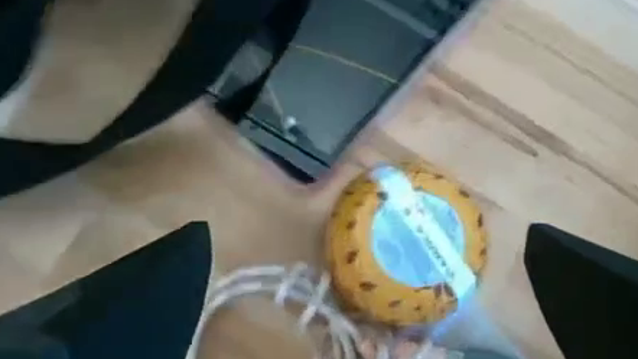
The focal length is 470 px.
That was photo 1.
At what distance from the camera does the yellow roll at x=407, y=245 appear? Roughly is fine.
Approximately 165 mm.
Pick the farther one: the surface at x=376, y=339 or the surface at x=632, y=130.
The surface at x=632, y=130.
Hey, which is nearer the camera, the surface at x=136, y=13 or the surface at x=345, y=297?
The surface at x=345, y=297.
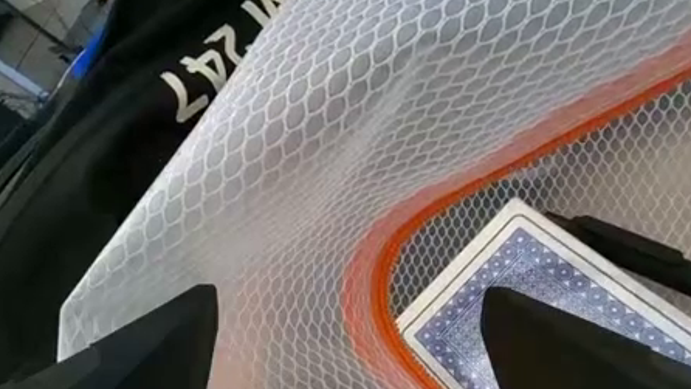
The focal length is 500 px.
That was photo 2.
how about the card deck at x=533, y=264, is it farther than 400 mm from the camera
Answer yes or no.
No.
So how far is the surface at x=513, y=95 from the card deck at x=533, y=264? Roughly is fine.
Approximately 74 mm.
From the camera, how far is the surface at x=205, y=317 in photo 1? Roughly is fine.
Approximately 194 mm.
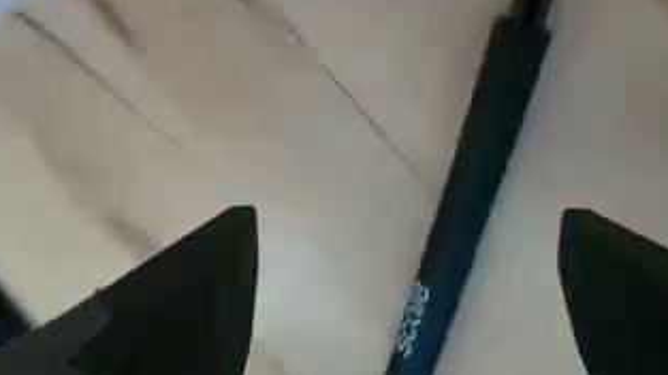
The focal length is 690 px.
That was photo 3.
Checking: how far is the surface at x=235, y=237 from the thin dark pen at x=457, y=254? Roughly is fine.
Approximately 62 mm.
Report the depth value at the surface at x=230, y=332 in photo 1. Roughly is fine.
Approximately 195 mm.
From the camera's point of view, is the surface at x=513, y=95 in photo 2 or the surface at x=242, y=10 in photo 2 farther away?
The surface at x=242, y=10 in photo 2.
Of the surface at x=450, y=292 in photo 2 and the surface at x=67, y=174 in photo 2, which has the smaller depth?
The surface at x=450, y=292 in photo 2.
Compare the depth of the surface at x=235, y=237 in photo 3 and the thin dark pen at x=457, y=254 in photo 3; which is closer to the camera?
The surface at x=235, y=237 in photo 3.
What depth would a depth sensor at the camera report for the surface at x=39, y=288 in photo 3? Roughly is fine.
Approximately 207 mm.
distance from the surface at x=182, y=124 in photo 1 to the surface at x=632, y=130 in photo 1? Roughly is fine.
Approximately 211 mm.
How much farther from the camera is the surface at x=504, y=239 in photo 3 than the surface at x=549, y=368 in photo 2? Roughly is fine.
63 mm.
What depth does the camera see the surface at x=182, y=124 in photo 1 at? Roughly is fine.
Approximately 206 mm.
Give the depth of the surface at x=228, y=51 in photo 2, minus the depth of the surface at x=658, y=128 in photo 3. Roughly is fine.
132 mm.
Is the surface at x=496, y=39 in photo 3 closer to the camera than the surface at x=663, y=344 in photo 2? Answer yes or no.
Yes.
